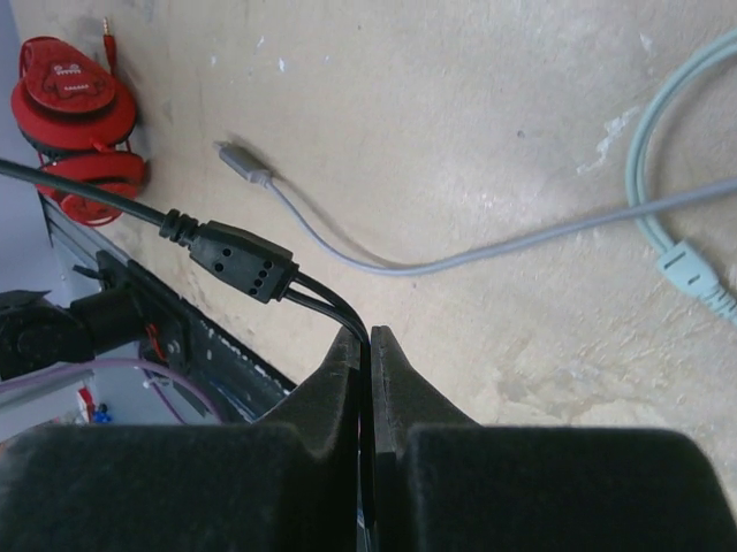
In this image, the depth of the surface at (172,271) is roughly 0.492 m.
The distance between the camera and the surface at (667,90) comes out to 0.154 m.
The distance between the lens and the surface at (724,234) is 0.165 m.
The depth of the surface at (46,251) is 0.746 m.
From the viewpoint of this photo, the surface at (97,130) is 0.391 m away.
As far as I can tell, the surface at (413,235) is 0.260 m from the camera.
